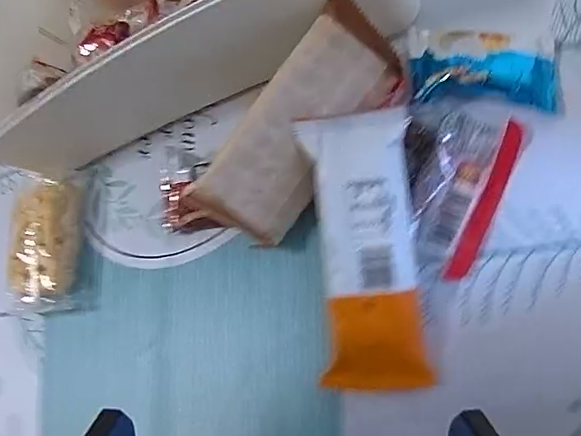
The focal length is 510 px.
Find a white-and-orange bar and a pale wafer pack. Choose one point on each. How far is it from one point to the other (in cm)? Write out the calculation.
White-and-orange bar: at (372, 259), depth ~ 21.8 cm
Pale wafer pack: at (282, 125), depth ~ 23.4 cm
Gap across the image ~ 7.6 cm
Depth gap = 23.4 - 21.8 = 1.6 cm
Straight-line distance = sqrt(gap across the image**2 + depth gap**2) = sqrt(7.6**2 + 1.6**2) = 7.8 cm
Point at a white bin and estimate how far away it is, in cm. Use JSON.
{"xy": [208, 61], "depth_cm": 25.8}
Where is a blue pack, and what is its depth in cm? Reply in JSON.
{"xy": [488, 69], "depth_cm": 21.8}
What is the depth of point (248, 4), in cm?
21.7
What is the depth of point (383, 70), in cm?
24.2
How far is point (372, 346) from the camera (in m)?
0.221
